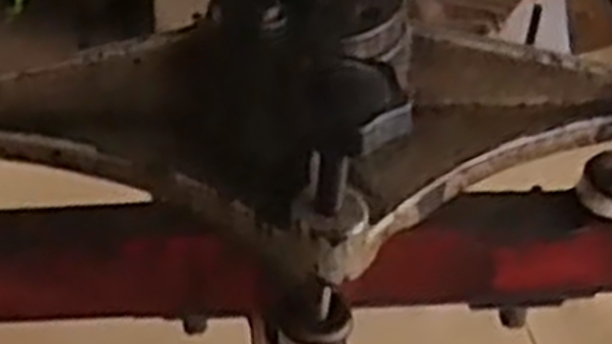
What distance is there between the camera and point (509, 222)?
1.330 feet

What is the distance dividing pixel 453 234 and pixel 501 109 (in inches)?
1.96

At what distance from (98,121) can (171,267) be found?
0.07 m

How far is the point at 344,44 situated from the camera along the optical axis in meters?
0.33

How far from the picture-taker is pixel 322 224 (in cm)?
30.6

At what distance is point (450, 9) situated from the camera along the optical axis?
1.539 feet

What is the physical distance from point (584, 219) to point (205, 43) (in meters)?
0.16

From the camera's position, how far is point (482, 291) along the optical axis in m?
0.43

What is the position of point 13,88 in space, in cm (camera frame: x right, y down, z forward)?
(-9.1, -2.6, 34.6)

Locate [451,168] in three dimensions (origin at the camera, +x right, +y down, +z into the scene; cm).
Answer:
(4.5, -0.1, 35.0)

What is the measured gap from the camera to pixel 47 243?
0.39 metres

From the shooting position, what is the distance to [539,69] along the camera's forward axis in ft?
1.21

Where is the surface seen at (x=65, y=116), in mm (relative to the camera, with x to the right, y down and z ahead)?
(-75, -17, 348)

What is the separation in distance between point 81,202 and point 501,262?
6.03 inches

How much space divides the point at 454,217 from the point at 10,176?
0.502 ft

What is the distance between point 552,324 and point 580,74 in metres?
0.17

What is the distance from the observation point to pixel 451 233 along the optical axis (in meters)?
0.39

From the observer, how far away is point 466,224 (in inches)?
15.57
